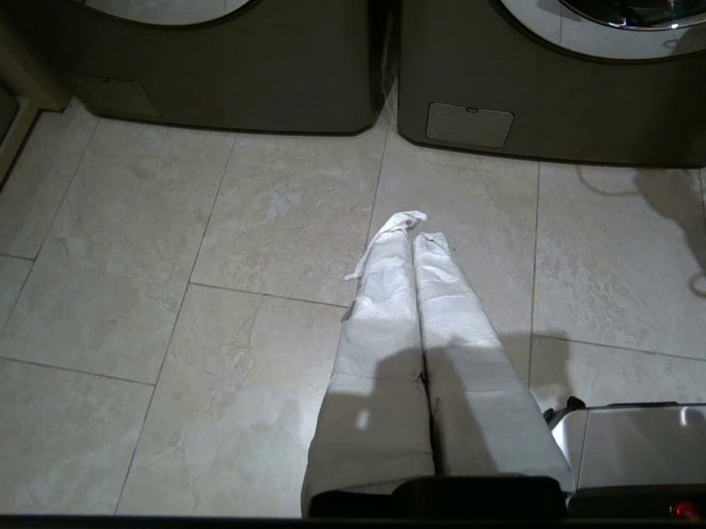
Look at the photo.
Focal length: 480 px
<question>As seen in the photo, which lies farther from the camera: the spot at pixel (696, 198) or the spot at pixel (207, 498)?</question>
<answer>spot at pixel (696, 198)</answer>
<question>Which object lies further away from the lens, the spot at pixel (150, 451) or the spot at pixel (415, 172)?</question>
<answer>spot at pixel (415, 172)</answer>
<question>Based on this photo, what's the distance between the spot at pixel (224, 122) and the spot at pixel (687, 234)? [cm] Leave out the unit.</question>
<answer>101.5</answer>
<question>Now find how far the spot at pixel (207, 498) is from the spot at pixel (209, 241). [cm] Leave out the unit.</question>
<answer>50.0</answer>
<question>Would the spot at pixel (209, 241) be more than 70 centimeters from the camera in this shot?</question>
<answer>yes</answer>
